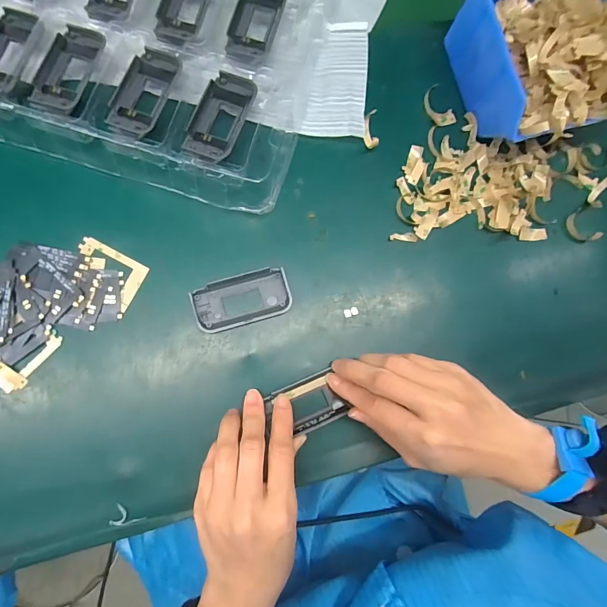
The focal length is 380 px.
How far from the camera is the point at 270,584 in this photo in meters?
0.23

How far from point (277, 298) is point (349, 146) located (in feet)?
0.48

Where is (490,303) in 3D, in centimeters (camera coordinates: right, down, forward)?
(16.1, 0.2, 33.6)

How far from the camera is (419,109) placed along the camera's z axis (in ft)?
1.14

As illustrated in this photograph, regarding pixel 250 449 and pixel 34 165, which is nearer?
pixel 250 449

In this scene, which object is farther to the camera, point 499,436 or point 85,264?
point 85,264

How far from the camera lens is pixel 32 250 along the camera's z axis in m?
0.28

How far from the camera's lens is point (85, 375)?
273 mm

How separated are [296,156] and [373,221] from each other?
3.29 inches

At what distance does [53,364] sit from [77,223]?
0.11 metres

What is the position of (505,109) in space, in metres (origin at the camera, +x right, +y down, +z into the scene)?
(0.156, -0.149, 0.314)

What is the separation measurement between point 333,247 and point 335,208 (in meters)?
0.03

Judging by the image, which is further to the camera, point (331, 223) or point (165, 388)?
point (331, 223)

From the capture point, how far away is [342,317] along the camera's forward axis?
0.31 metres

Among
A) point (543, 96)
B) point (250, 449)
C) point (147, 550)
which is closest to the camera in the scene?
point (250, 449)

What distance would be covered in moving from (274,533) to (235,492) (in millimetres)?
35

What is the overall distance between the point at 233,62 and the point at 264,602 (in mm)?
402

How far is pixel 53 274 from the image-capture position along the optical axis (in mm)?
277

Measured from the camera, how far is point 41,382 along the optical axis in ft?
0.88

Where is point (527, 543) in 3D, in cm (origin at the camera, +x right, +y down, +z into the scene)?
(14.9, 16.0, 24.7)

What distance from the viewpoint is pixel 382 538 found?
359mm

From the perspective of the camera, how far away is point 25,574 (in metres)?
0.84

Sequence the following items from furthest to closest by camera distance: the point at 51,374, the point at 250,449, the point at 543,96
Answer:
1. the point at 543,96
2. the point at 51,374
3. the point at 250,449
